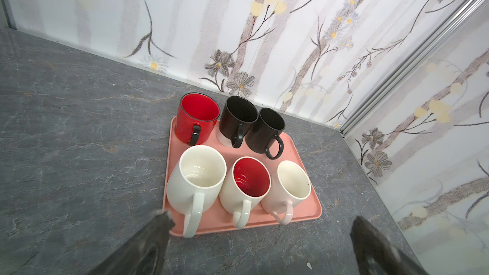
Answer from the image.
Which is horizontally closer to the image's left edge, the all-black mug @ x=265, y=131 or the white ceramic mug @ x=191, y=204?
the white ceramic mug

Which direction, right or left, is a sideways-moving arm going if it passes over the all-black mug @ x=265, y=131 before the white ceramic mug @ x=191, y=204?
left

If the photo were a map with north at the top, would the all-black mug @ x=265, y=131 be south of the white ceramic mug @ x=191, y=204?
no

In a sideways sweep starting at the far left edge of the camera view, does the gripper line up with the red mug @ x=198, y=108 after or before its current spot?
before

